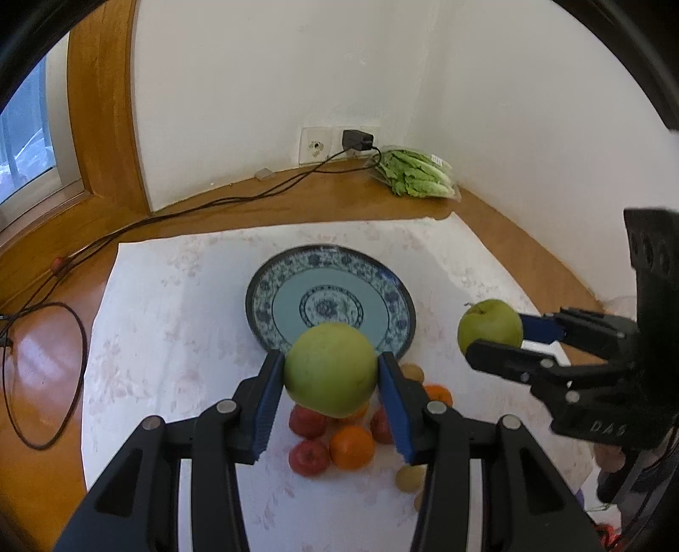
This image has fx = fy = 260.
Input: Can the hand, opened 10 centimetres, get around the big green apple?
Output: Yes.
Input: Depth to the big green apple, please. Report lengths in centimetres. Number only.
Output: 10.2
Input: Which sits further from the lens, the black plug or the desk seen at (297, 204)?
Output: black plug
